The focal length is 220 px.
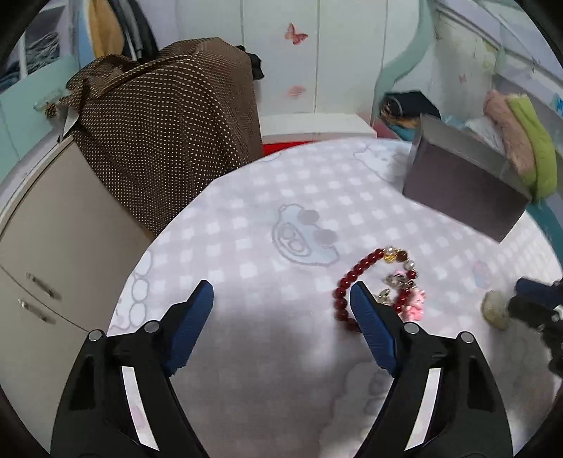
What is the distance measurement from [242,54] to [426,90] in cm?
121.5

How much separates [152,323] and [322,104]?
135.0 cm

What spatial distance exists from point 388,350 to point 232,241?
0.14 m

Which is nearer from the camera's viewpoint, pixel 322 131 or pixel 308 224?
pixel 308 224

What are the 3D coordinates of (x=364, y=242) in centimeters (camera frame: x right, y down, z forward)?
(6.6, 1.3, 16.3)

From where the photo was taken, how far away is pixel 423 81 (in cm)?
94.4

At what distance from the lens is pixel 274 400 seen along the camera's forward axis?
9.3 cm

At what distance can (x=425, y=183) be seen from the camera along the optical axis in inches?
6.79

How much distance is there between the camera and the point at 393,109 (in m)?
0.94

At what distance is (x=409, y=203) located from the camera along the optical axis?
191mm

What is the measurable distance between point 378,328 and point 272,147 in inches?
39.88

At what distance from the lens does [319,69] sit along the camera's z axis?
0.97m

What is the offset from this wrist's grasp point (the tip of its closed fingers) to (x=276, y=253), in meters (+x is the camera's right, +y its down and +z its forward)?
(-0.004, -0.014, 0.030)

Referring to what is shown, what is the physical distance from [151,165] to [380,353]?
665 mm

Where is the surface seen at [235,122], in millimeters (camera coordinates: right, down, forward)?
(-132, -295, 556)

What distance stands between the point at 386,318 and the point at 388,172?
0.19 meters

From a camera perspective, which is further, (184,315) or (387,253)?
(387,253)

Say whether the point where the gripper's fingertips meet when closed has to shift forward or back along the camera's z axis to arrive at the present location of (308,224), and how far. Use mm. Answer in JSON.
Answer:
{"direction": "forward", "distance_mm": 48}

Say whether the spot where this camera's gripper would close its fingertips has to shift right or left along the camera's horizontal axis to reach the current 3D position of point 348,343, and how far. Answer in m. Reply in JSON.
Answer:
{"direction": "right", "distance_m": 0.041}

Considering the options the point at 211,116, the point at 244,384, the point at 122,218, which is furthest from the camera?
the point at 122,218

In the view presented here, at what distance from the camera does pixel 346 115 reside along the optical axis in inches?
45.03

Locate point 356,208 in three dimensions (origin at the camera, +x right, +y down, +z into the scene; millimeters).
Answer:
(69, -17, 189)

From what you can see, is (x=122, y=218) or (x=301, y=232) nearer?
(x=301, y=232)

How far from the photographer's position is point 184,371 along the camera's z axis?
103 mm

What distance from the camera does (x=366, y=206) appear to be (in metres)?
0.19

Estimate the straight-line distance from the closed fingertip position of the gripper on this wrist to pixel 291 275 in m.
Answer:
0.02

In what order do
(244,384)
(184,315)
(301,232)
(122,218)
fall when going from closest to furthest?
(184,315), (244,384), (301,232), (122,218)
